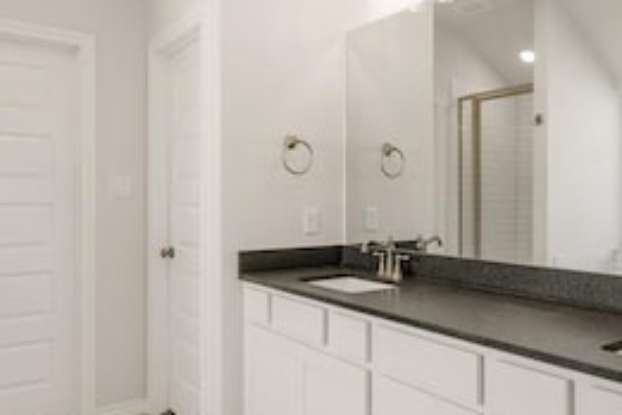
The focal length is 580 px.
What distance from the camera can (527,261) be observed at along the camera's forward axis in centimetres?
196

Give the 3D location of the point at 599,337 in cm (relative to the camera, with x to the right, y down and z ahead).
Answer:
(71, 32, 135)

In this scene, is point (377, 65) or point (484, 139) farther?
point (377, 65)

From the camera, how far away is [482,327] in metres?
1.46

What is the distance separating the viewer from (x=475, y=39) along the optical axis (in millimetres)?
2206

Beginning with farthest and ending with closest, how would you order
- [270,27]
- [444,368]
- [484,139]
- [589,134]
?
[270,27]
[484,139]
[589,134]
[444,368]

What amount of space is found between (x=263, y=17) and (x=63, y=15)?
3.98 ft

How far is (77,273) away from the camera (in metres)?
3.21

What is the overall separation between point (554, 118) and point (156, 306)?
2369mm

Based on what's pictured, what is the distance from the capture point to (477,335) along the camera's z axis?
1.38 meters

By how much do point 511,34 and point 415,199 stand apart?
77cm

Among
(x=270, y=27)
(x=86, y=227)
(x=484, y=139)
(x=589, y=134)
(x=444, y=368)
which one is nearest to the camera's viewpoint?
(x=444, y=368)

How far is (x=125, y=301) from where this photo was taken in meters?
3.31

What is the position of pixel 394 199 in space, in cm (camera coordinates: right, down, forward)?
(39, -4, 257)

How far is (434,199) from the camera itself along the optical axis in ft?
7.77

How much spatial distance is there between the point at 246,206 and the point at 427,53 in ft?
3.35

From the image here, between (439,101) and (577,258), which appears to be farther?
(439,101)

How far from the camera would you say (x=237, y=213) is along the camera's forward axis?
2.57 m

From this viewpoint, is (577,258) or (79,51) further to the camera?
(79,51)

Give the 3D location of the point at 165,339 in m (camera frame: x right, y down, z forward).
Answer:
(-0.79, 0.75, 3.33)

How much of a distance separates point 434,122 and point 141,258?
1886 mm

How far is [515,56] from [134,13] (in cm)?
221

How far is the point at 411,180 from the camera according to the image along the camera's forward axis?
2486mm
